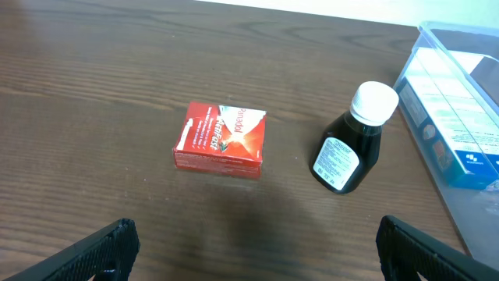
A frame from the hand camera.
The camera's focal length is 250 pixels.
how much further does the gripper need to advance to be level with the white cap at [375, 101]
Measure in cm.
Around 10.6 cm.
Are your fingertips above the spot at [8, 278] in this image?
Yes.
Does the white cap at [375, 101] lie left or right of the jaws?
Right.
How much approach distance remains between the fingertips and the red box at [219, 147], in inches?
Around 5.7 in.
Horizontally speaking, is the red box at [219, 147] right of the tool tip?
No.
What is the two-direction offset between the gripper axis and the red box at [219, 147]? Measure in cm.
Left: 3.0 cm, down: 4.0 cm.
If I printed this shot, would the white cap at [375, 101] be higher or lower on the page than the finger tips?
Higher.
